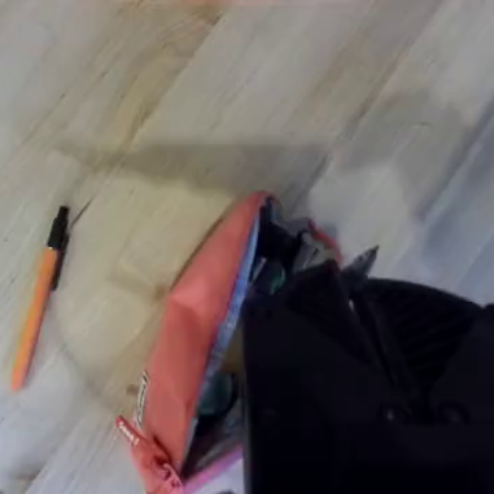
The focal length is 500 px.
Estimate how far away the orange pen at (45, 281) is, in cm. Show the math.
Real span ≈ 14.4 cm
Opposite edges: (16, 389), (66, 206)
Span in pixels = sqrt((66 - 16)^2 + (389 - 206)^2) = 190 px
Distance from the camera = focal length * real span / span in pixels = 500 * 14.4 / 190 = 37.9 cm
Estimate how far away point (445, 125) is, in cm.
40.9
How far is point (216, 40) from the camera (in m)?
0.394
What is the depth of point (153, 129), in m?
0.391
